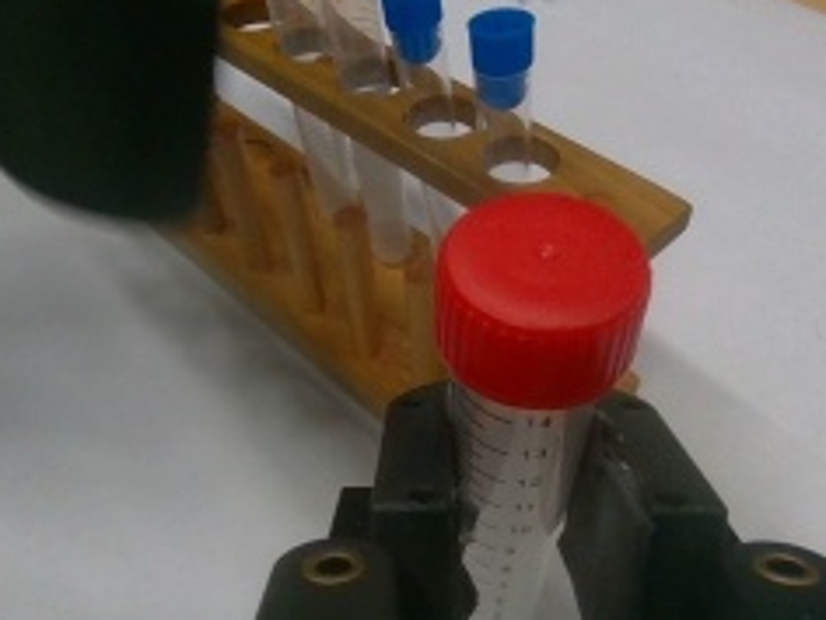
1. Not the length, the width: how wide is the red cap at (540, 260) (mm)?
17 mm
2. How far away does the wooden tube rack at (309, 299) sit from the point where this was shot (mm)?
267 mm
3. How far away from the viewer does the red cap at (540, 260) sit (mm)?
65 mm
